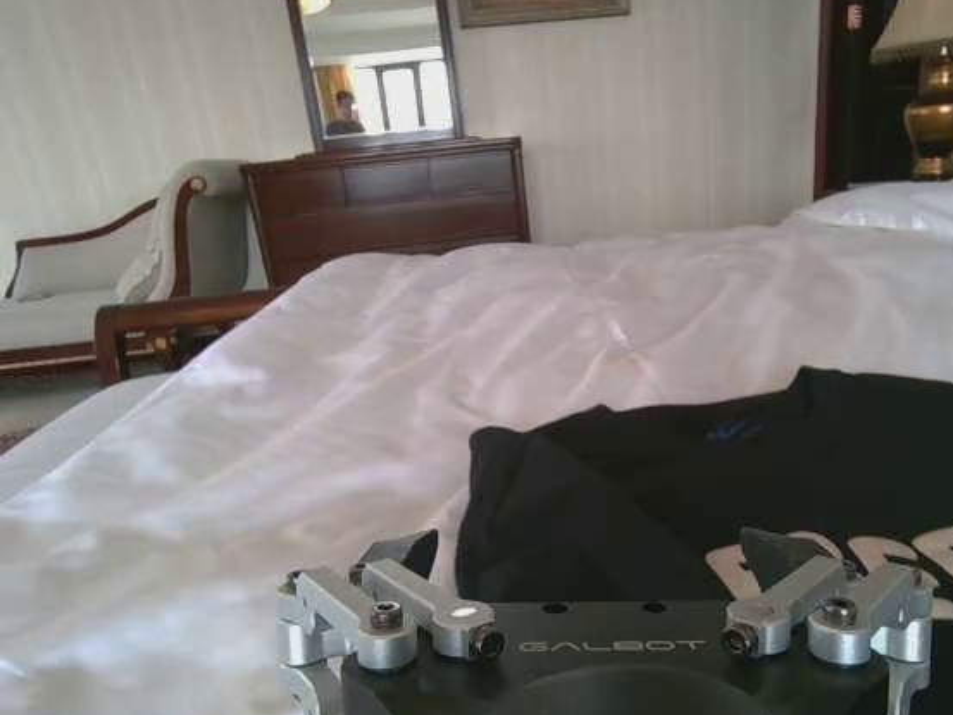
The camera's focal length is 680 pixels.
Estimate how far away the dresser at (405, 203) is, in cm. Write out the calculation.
Physical span ≈ 113.8 cm
Edges: (257, 226), (523, 186)
Span in pixels = √((523 − 257)² + (226 − 186)²) = 269 px
Distance = focal length × physical span ÷ span in pixels = 680 × 113.8 ÷ 269 = 287.7 cm
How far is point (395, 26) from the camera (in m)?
3.07
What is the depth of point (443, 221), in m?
2.94
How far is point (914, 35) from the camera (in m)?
2.12
